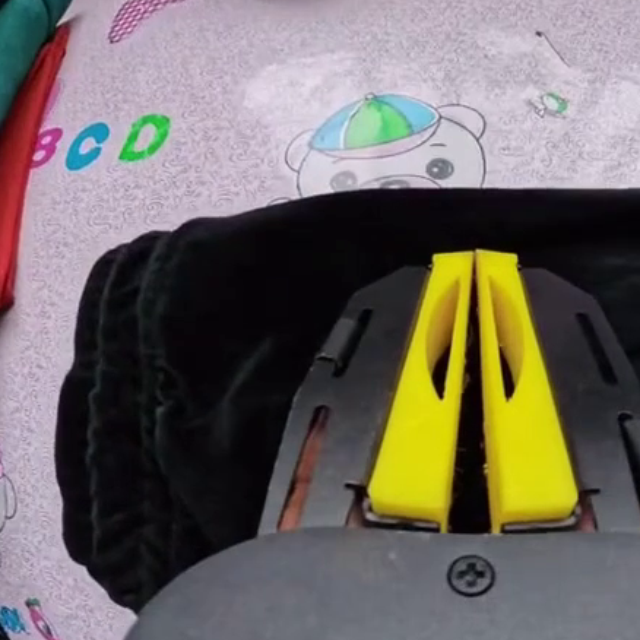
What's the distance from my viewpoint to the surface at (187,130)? about 11.5 in
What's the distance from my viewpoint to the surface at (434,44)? about 9.9 in
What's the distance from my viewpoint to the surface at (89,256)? about 11.3 in
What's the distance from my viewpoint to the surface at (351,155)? about 9.7 in
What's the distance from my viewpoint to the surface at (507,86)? about 8.9 in
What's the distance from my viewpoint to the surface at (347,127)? about 9.9 in
